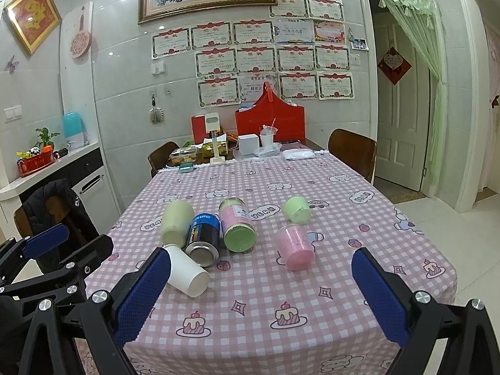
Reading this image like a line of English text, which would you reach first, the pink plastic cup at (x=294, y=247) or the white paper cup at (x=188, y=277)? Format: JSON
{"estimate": "the white paper cup"}
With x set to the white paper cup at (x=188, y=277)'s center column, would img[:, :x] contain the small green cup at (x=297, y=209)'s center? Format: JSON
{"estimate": "no"}
